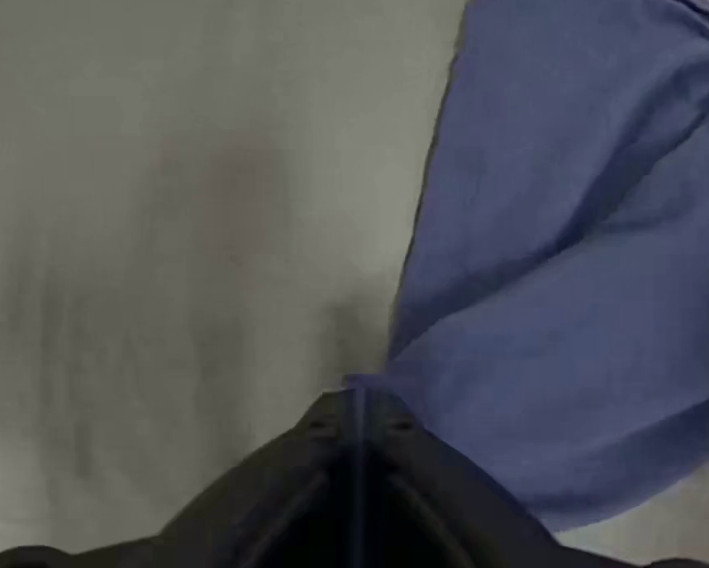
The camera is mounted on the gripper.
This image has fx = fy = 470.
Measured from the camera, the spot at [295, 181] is 17 centimeters away.
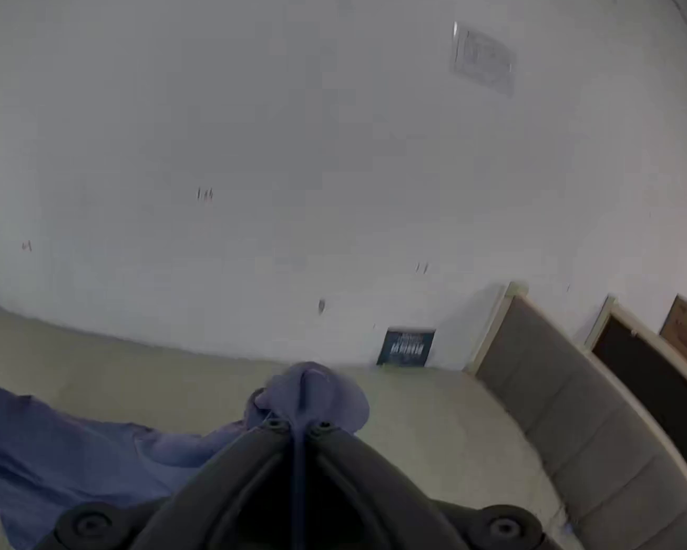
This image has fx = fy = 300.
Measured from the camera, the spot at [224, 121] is 58 centimeters away.
